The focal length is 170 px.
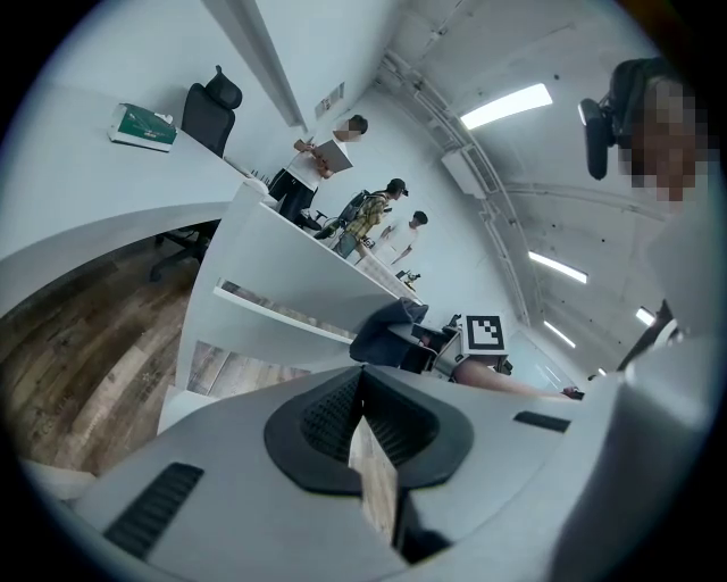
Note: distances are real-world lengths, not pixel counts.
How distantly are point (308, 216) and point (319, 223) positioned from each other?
33.3cm

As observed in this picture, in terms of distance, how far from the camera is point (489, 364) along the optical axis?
193 millimetres

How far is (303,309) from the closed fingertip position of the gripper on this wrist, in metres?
0.156

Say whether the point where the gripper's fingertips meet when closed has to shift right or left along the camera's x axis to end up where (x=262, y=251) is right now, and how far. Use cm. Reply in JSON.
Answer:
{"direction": "left", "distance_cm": 11.8}

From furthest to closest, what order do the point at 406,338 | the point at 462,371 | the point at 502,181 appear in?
the point at 502,181 > the point at 406,338 > the point at 462,371

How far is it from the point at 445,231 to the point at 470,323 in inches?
141.35

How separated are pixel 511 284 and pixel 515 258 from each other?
3.063 feet

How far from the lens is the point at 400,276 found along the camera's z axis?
1.857 m

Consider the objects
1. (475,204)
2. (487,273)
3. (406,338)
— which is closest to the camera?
(406,338)

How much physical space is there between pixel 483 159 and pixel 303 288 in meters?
3.204

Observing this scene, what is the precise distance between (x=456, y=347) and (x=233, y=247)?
290mm

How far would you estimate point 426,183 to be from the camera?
2792mm

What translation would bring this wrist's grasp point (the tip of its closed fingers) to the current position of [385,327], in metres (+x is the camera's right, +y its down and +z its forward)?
(0.033, 0.018, 0.174)

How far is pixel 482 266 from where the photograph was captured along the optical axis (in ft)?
12.053

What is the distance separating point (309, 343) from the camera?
278mm

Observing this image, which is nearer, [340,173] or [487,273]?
[340,173]

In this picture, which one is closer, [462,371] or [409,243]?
[462,371]

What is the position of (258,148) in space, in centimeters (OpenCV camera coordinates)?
(-118.0, -158.0, 147.0)

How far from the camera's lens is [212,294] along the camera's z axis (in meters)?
0.172

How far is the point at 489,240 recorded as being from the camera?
11.198 feet

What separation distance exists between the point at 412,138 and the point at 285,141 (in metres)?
2.136

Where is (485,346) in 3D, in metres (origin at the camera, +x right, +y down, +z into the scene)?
(0.158, 0.077, 0.183)

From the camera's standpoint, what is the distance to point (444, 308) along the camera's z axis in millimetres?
4016

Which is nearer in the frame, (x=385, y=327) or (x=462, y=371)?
(x=462, y=371)

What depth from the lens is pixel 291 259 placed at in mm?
193

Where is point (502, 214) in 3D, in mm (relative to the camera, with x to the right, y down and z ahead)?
(2799, -1424, 2685)

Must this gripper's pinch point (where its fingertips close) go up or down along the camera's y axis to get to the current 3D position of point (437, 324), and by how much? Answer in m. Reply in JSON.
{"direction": "down", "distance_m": 0.957}
